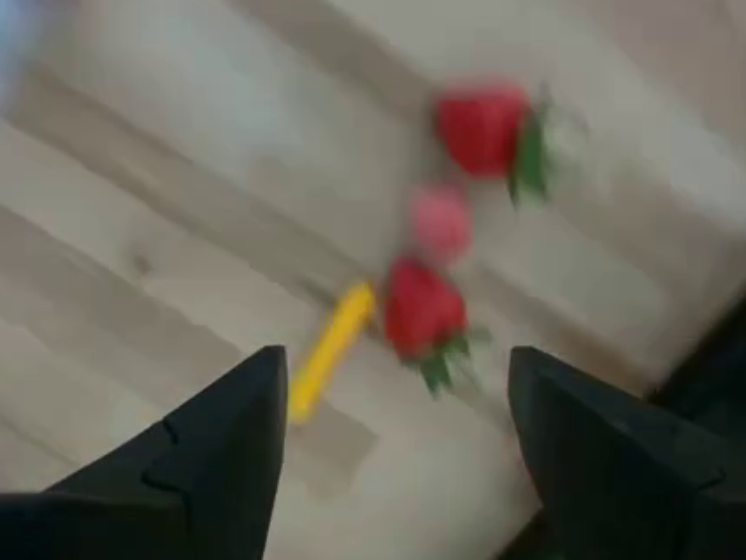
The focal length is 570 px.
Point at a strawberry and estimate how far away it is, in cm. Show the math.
Pixel: (488, 114)
Opposite edges: (444, 146), (542, 139)
Span in the image = √((542 − 444)² + (146 − 139)²) = 98 px
True span ≈ 3.3 cm
Depth = focal length × true span ÷ span in the image = 570 × 3.3 ÷ 98 = 19.2 cm
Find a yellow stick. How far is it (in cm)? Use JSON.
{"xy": [351, 316], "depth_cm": 22.5}
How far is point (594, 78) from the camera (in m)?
0.206
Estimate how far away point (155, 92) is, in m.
0.208
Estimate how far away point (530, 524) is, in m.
0.264
